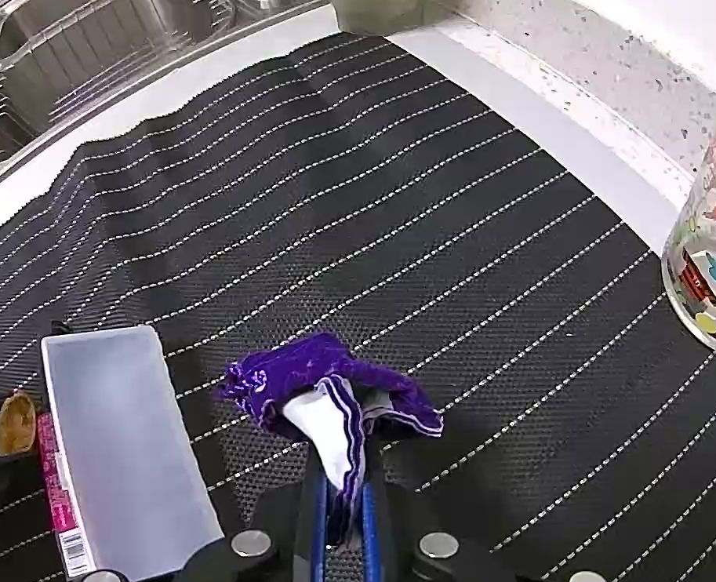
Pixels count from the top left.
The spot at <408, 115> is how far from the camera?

10.4 inches

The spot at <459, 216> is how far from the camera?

8.8 inches

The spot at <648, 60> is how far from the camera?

8.2 inches

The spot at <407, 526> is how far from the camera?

3.3 inches

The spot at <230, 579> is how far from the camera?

2.6 inches

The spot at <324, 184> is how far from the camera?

9.6 inches

